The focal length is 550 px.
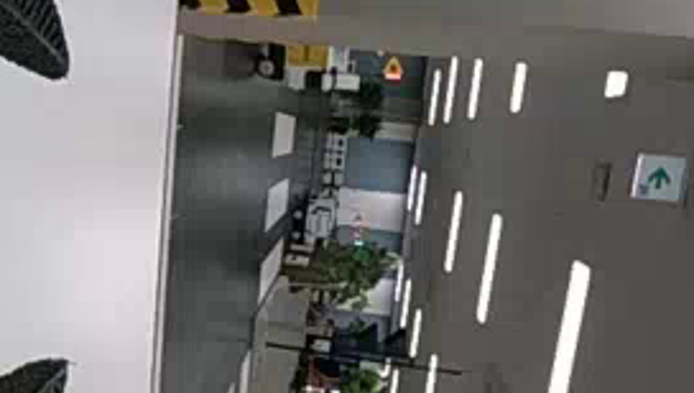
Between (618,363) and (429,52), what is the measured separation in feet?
7.188

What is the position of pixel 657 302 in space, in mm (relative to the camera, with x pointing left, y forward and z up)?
(-1651, 3121, -573)

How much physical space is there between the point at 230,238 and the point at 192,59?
2059mm

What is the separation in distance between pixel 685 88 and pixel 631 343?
1.446 meters

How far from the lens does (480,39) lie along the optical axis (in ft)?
7.471

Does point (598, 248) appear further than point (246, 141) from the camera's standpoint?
No

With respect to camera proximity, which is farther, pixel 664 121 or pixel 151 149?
pixel 664 121

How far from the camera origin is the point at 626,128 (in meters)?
3.771

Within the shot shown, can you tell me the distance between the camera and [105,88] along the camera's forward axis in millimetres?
411

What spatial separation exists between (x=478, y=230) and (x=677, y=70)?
504.8cm

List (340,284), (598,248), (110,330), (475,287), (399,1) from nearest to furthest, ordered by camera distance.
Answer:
(110,330) → (399,1) → (598,248) → (475,287) → (340,284)

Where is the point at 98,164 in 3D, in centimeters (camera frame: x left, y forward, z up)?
(19.5, 41.5, 2.5)

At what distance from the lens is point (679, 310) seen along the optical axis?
2.915m

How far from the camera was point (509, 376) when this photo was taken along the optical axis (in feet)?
17.772

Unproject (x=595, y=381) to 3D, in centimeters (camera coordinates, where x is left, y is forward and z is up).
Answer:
(-157.6, 365.5, -118.7)

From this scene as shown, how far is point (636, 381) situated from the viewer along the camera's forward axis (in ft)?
10.513

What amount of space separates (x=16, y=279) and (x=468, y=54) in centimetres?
255.9

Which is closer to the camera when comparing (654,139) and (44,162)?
(44,162)

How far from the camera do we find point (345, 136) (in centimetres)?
1019.6

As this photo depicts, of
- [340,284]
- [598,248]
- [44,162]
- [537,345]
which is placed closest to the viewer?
[44,162]

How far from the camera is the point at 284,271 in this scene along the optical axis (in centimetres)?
878.1

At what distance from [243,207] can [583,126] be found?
3.040 metres

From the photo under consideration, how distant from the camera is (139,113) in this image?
18.79 inches
